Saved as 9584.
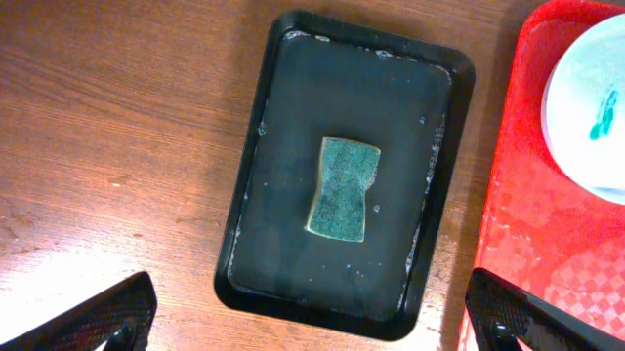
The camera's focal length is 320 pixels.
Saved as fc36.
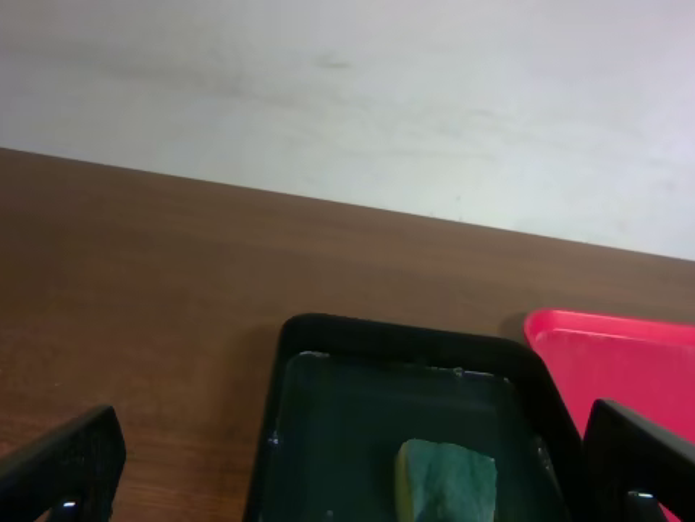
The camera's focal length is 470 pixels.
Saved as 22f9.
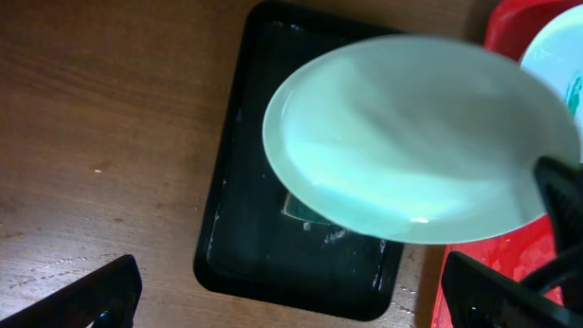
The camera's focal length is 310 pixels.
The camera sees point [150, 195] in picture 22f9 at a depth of 32 cm.
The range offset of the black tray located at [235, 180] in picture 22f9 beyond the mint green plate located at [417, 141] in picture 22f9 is 12 cm.
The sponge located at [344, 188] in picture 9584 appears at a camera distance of 30 cm.
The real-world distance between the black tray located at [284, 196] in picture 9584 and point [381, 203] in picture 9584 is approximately 10 cm.
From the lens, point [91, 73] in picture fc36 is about 57 cm away.
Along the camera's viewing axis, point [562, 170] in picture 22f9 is 16 cm out.
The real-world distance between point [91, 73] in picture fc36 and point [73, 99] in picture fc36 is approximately 4 cm.
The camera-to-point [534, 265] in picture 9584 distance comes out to 33 cm.
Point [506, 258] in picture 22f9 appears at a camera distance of 33 cm.
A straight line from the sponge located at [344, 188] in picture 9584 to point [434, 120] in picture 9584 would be 12 cm long.
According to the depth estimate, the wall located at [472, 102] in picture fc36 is 56 cm from the camera.
